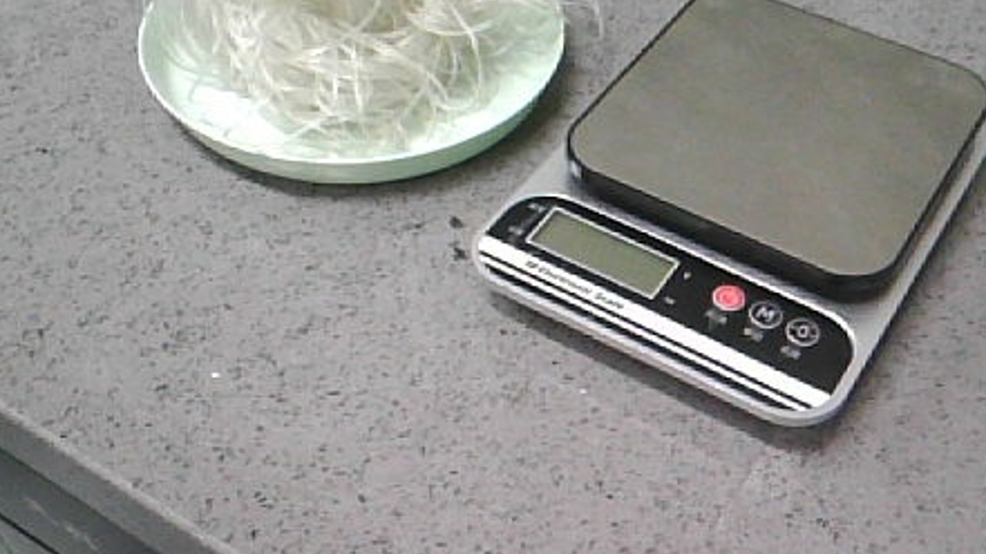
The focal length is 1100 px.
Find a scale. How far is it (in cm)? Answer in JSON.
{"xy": [738, 215], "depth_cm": 40.3}
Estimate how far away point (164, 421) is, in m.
0.38
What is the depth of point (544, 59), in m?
0.48
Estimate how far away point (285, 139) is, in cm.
44.7
